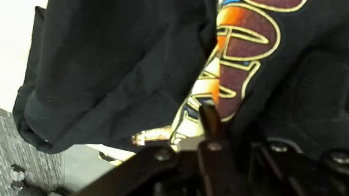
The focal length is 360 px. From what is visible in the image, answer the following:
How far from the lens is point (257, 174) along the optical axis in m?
0.136

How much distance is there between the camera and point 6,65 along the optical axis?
1.460 ft

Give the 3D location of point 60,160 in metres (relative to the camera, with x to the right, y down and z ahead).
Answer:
(-0.720, 0.399, 2.277)

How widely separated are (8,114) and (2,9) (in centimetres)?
202.0

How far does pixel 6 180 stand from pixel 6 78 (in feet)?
8.430

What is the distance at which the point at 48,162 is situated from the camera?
7.686 feet

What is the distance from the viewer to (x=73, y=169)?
89.71 inches

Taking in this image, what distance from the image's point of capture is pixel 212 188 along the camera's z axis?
0.097m

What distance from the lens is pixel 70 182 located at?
2.380 meters

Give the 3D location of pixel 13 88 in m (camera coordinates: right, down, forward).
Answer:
(-0.210, -0.012, 0.466)

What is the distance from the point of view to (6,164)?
2.568 m

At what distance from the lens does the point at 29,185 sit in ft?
8.480

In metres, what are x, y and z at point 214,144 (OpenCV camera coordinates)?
(0.014, 0.016, 0.128)

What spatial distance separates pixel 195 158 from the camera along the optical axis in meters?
0.127

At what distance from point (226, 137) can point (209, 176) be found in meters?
0.043

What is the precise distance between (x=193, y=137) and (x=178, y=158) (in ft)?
0.110
